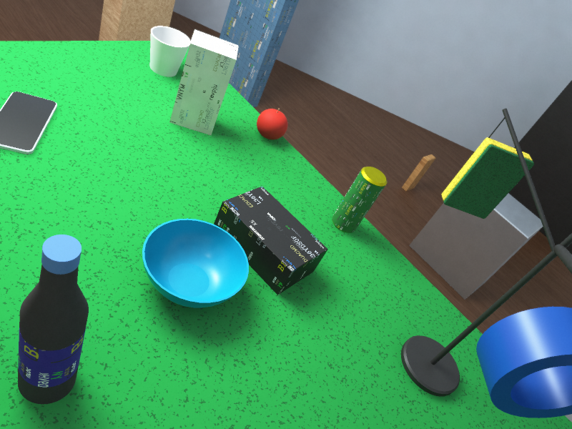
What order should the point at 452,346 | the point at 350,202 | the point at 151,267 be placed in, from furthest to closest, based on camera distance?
the point at 350,202, the point at 452,346, the point at 151,267

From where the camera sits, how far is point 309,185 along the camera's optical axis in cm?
101.2

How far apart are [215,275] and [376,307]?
0.288 metres

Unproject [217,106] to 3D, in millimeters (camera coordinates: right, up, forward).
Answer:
(-138, 217, 959)

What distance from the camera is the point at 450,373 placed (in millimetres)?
764

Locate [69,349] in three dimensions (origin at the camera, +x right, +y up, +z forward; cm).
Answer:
(-21.3, -13.3, 47.1)

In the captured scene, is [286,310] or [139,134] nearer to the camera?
[286,310]

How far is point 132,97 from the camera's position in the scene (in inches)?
39.28

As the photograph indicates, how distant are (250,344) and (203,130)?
1.622 feet

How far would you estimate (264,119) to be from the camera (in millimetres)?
1038

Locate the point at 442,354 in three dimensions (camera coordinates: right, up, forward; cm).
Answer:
(24.4, -21.8, 74.4)

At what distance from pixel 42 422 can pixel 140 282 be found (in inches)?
8.64

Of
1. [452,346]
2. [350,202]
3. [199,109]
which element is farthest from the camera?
[199,109]

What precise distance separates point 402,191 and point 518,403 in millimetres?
2080

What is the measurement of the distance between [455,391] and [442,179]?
2.123m

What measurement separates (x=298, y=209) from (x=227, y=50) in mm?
332

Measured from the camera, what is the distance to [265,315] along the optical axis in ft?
2.382

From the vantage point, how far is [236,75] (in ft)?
8.020

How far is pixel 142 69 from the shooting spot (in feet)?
3.573

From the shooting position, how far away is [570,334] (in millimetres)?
403

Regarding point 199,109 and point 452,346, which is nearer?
point 452,346

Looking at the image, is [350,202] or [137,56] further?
[137,56]

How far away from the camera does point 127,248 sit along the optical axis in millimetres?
719
